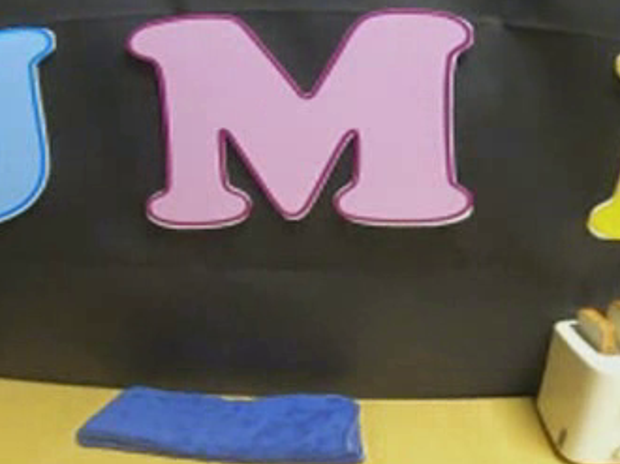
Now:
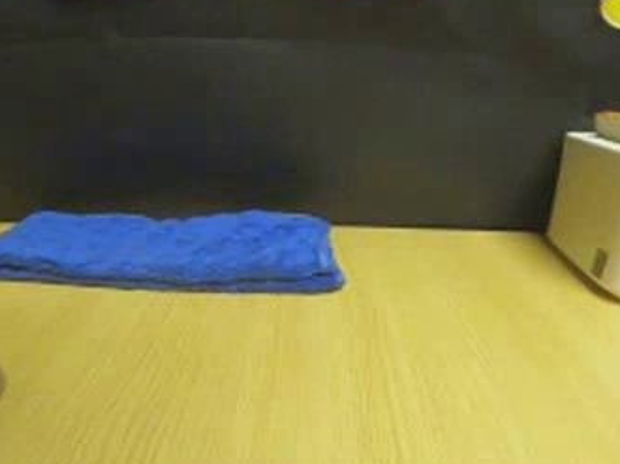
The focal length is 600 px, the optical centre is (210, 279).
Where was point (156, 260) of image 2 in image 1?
[227, 438]
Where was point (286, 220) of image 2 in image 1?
[325, 404]
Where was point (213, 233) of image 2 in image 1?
[269, 411]
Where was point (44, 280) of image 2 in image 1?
[143, 452]
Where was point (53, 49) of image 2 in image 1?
[143, 263]
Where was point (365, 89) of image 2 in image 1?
[391, 298]
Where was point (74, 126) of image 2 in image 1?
[159, 322]
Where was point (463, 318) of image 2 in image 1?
out of view
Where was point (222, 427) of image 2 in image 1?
out of view
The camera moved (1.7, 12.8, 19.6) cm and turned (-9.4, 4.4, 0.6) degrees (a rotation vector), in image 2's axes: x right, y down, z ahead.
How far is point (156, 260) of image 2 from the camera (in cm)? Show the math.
Match in image 1: (227, 438)
Lens distortion: too large to triangulate
Depth ≈ 58.6 cm
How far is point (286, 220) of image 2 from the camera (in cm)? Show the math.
Match in image 1: (325, 404)
Lens distortion: too large to triangulate
Depth ≈ 67.8 cm
